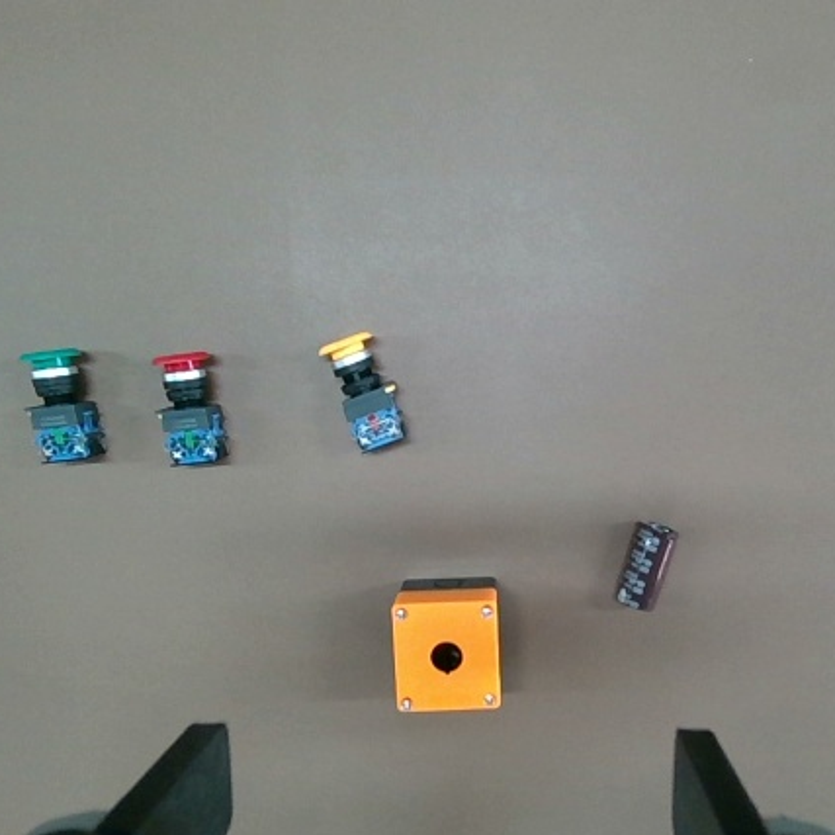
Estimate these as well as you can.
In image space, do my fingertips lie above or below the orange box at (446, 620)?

below

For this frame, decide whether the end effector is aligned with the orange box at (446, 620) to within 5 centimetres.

no

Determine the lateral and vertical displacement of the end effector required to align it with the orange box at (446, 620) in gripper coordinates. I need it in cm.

left by 2.9 centimetres; down by 8.2 centimetres

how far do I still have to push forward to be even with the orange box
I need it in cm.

34.6 centimetres

